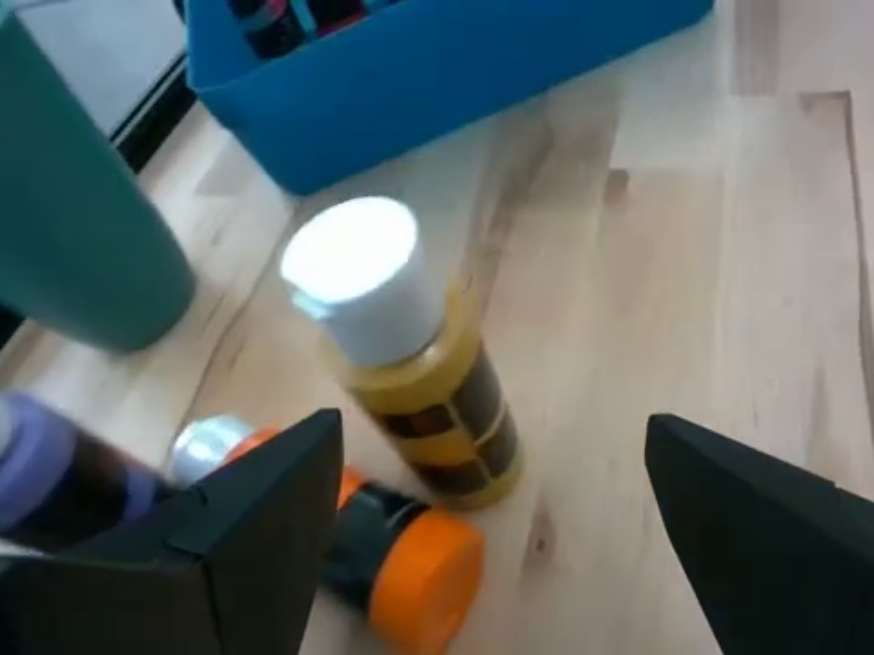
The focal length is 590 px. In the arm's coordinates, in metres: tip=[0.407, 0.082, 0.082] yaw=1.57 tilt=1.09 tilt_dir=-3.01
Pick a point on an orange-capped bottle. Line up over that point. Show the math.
Orange-capped bottle: at (403, 563)
Where the gripper would land: (544, 569)
Gap right in the image ≈ -0.031 m
Gap up in the image ≈ -0.006 m
Image right, in the arm's axes = (cos(yaw), sin(yaw)) = (cos(1.57), sin(1.57)) = (0.001, 1.000)
Image up, in the arm's axes = (-sin(yaw), cos(yaw)) = (-1.000, 0.001)
Move = gap right × image right + gap up × image up = -0.031 × (0.001, 1.000) + (-0.006) × (-1.000, 0.001) = (0.006, -0.031) m
Target = tip + move = (0.407, 0.082) + (0.006, -0.031) = (0.413, 0.051) m
Length of the move = √(0.006² + (-0.031)²) = 0.032 m
Lined up before the move (within 0.02 m)? 0.032 ≥ 0.02, so no
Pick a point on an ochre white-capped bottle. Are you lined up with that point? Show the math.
Ochre white-capped bottle: at (410, 372)
Where the gripper would land: (544, 569)
Gap right in the image ≈ -0.016 m
Gap up in the image ≈ 0.015 m
Image right, in the arm's axes = (cos(yaw), sin(yaw)) = (cos(1.57), sin(1.57)) = (0.001, 1.000)
Image up, in the arm's axes = (-sin(yaw), cos(yaw)) = (-1.000, 0.001)
Move = gap right × image right + gap up × image up = -0.016 × (0.001, 1.000) + 0.015 × (-1.000, 0.001) = (-0.015, -0.016) m
Target = tip + move = (0.407, 0.082) + (-0.015, -0.016) = (0.392, 0.066) m
Length of the move = √((-0.015)² + (-0.016)²) = 0.022 m
Lined up (within 0.02 m)? 0.022 ≥ 0.02, so no
